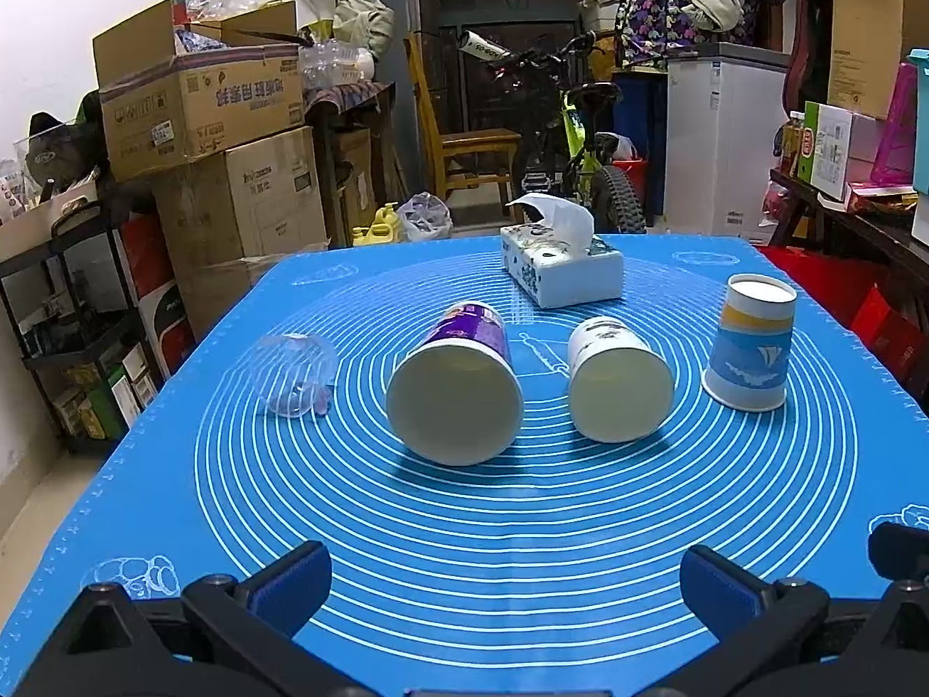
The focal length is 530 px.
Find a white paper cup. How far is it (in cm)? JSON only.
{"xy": [619, 390], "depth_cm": 31.8}
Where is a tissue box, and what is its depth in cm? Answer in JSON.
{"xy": [562, 269], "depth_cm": 48.0}
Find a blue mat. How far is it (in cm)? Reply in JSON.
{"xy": [509, 526], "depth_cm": 28.5}
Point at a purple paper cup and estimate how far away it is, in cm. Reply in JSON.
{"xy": [455, 394], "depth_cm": 30.1}
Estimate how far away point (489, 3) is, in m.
2.352
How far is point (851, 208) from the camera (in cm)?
83.8
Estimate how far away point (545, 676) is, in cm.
21.0
